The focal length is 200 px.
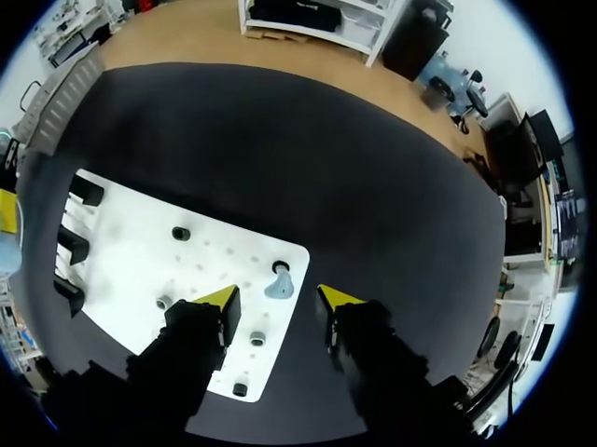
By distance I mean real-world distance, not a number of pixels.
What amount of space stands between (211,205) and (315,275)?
0.335 feet

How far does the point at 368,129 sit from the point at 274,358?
23.7 cm

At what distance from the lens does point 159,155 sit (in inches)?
6.22

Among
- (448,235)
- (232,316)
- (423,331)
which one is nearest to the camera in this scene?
(232,316)

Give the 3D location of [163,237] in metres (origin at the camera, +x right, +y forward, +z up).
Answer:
(-0.101, 0.141, -0.016)

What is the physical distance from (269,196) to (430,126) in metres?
1.64

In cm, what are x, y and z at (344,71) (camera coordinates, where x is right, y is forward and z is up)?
(43.8, 112.7, 109.3)

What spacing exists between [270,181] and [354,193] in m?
0.07

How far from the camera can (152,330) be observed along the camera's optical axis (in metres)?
0.12

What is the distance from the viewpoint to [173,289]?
0.14 meters

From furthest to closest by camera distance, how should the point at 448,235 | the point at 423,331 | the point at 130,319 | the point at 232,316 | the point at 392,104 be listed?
the point at 392,104
the point at 448,235
the point at 423,331
the point at 130,319
the point at 232,316

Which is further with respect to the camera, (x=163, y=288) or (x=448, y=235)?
(x=448, y=235)

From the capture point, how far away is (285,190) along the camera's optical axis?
162 millimetres

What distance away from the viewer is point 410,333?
149 millimetres

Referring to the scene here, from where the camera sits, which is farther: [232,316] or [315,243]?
[315,243]

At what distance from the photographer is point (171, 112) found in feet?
0.55

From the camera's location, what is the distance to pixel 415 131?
0.625ft

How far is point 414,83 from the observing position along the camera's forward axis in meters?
1.19

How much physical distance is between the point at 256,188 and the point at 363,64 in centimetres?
172.1

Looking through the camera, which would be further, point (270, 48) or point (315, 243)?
point (270, 48)

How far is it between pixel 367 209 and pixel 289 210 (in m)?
0.07

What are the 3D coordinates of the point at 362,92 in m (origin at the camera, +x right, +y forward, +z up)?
(0.531, 1.098, 0.870)

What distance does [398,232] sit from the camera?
0.17 metres
